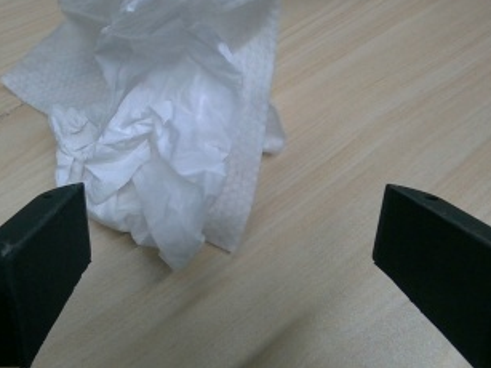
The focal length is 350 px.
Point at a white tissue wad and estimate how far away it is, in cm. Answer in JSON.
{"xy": [146, 77], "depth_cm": 14.0}
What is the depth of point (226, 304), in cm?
13.0
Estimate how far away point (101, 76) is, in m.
0.191
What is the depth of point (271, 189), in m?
0.155
